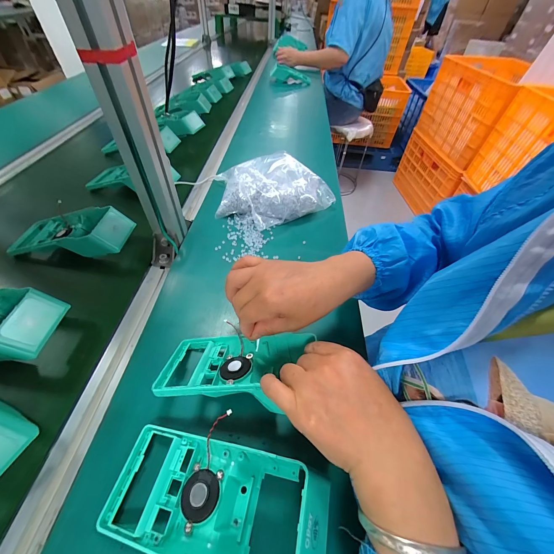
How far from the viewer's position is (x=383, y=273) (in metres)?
0.284

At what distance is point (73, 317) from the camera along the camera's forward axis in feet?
1.161

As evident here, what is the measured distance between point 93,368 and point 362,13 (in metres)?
1.702

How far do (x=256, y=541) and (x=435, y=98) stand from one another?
7.117ft

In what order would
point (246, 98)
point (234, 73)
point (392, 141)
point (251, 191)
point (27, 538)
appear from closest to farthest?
1. point (27, 538)
2. point (251, 191)
3. point (246, 98)
4. point (234, 73)
5. point (392, 141)

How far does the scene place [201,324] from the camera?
34.9cm

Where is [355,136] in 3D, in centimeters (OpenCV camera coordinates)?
(51.9, -92.6, 166.1)

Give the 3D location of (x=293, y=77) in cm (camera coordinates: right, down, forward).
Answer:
(7.4, -91.5, 115.6)

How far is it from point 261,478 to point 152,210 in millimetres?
371

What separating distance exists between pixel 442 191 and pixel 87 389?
6.196ft

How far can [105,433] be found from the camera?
10.34 inches

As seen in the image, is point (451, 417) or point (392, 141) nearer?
point (451, 417)

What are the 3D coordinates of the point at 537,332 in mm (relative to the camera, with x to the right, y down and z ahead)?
(172, 37, 166)

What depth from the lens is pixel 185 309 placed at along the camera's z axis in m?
0.363

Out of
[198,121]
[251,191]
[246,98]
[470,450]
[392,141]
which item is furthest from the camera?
[392,141]

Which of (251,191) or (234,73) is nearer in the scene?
(251,191)

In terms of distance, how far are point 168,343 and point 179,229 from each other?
7.45 inches

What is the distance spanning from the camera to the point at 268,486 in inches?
9.49

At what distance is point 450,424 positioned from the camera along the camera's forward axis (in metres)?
0.185

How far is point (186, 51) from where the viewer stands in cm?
164.2

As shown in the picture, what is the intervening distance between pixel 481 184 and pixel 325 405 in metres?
1.516

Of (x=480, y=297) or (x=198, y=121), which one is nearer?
(x=480, y=297)

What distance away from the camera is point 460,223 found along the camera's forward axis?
0.288 meters
